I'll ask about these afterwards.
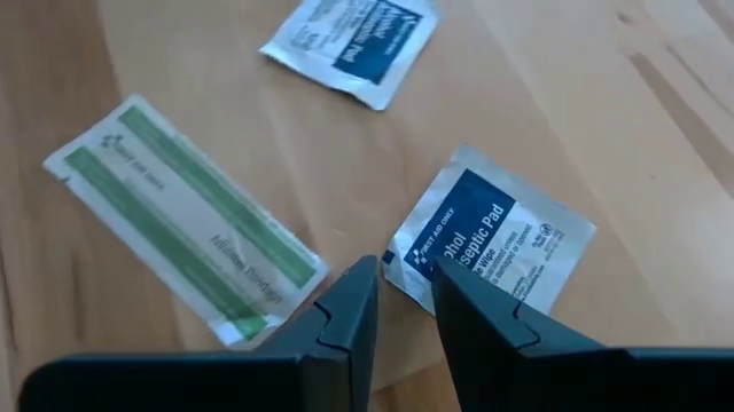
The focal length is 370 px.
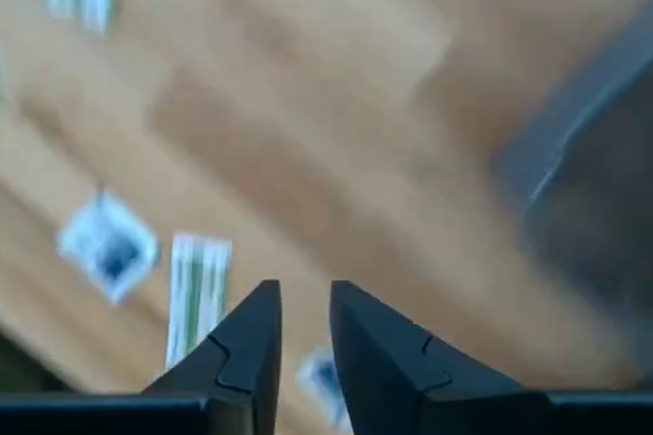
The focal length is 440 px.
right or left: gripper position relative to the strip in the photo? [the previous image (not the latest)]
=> right
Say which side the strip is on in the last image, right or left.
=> left
